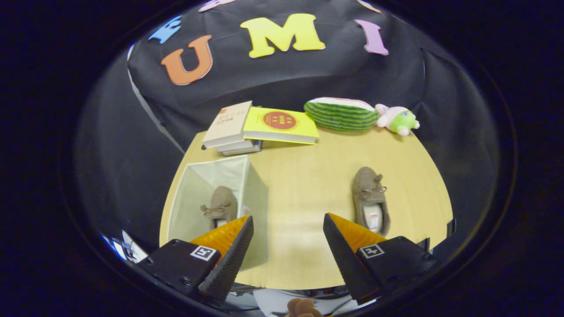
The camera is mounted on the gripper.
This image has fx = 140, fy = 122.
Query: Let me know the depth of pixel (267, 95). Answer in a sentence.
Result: The depth is 25.4 inches.
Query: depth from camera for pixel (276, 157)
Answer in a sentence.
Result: Pixel (276, 157) sits about 20.5 inches away.
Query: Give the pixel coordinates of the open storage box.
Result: (255, 189)
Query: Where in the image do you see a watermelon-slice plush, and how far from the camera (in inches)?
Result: (341, 114), 18.0 inches
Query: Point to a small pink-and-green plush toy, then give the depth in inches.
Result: (396, 119), 17.0 inches
